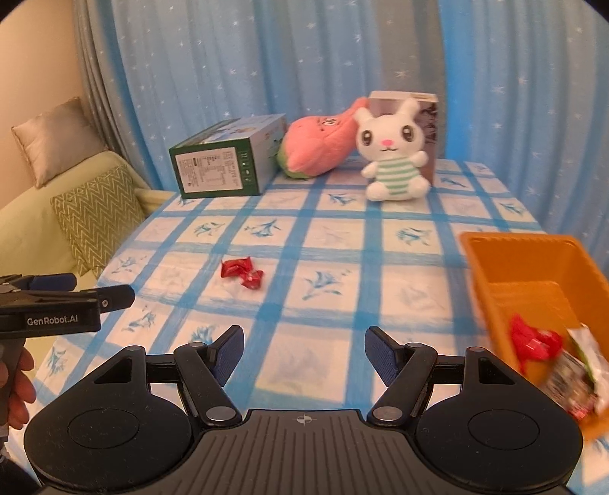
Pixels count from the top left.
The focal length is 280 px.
From the lens, the spot at pixel (87,403) is about 0.049 metres away.
From the lens, the spot at pixel (162,327) is about 0.343 metres away.
From the lens, the spot at pixel (399,245) is about 0.415 metres away.
From the lens, the spot at pixel (240,153) is about 0.537 metres away.
From the lens, the spot at pixel (301,25) is about 0.601 metres away.
From the lens, the spot at pixel (313,385) is about 0.268 metres away.
Measured point to point, the spot at pixel (87,403) and the spot at pixel (240,153) are 0.556 metres apart.
